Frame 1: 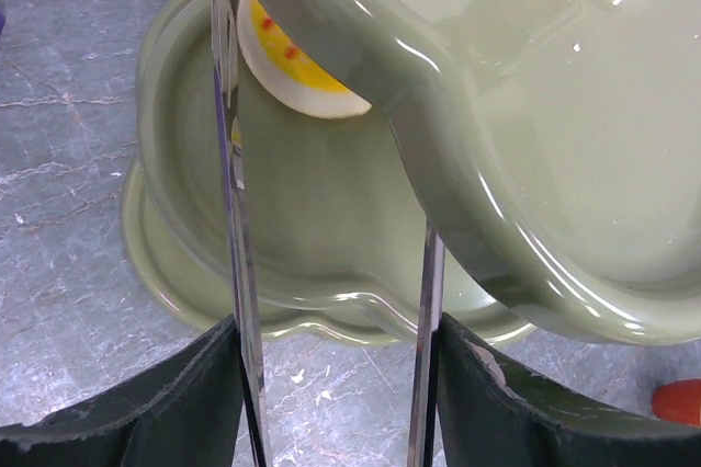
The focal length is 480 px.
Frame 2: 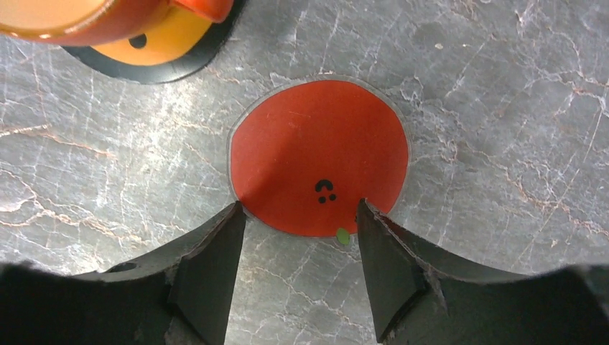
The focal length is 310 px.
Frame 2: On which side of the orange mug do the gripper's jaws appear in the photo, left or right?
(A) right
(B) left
A
